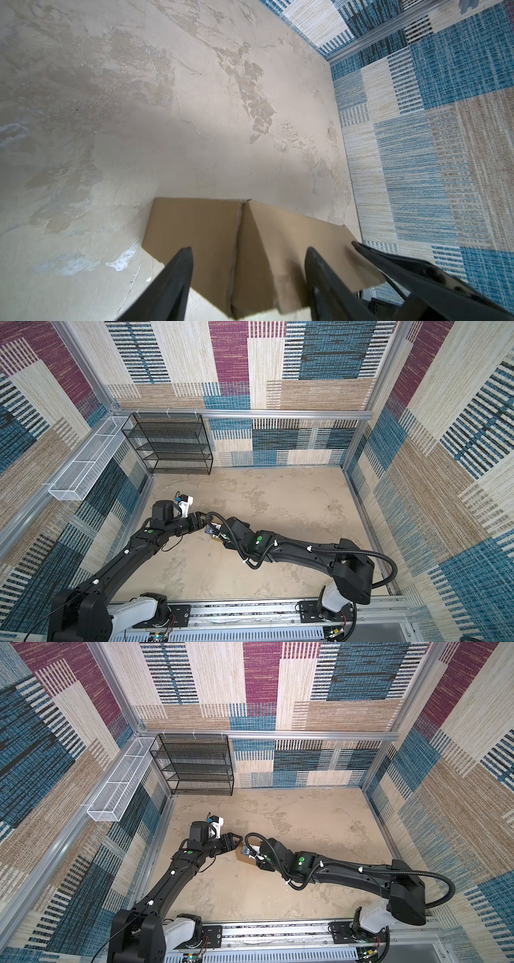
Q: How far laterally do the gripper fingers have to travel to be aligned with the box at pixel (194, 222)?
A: Left 3.6 centimetres.
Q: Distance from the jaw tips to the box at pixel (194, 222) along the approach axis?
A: 3.5 centimetres.
